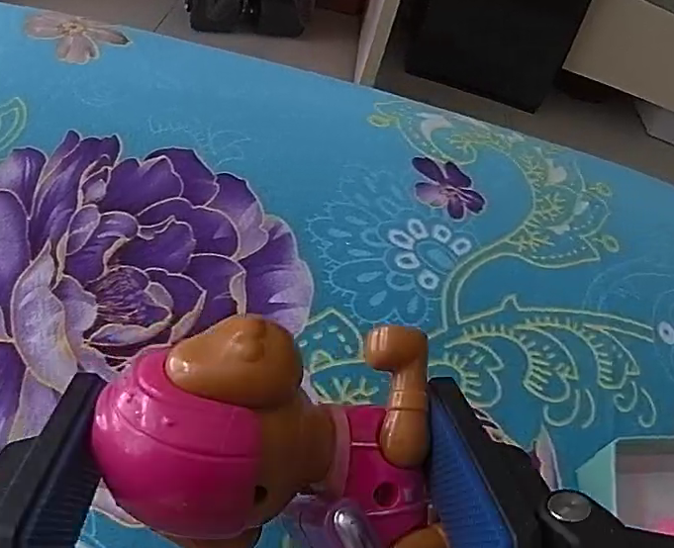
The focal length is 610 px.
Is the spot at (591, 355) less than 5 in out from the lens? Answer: No.
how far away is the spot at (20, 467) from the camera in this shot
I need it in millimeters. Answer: The range from the camera to the spot at (20, 467) is 77 mm.
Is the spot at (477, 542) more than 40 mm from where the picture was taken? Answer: Yes.
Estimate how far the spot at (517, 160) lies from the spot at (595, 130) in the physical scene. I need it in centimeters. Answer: The actual distance between the spot at (595, 130) and the spot at (517, 160) is close to 111.6 cm.
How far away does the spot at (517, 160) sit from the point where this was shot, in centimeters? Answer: The distance between the lens and the spot at (517, 160) is 37.6 cm.
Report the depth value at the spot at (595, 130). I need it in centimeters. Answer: The distance from the camera to the spot at (595, 130) is 133.5 cm.
